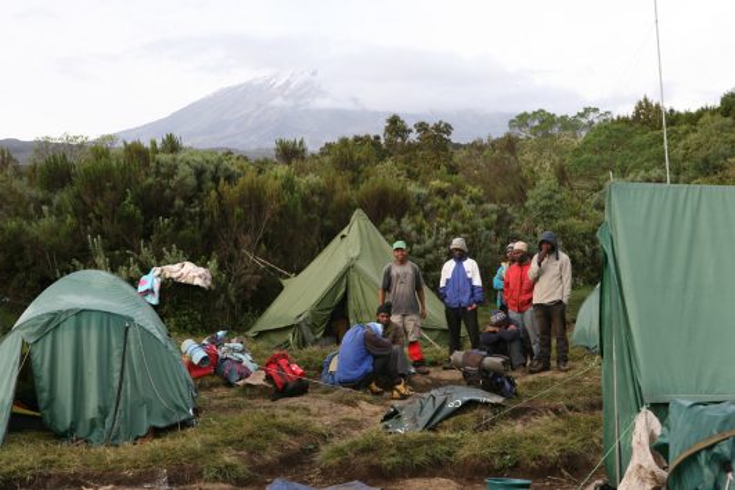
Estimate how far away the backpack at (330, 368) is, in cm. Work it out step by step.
Endpoints: (333, 351), (332, 384)
True size: about 36.7 cm
Size in the image = sqrt((333 - 332)^2 + (384 - 351)^2) = 33 px
Focal length: about 910 px
Depth = focal length * true size / size in the image = 910 * 36.7 / 33 = 1012.0 cm
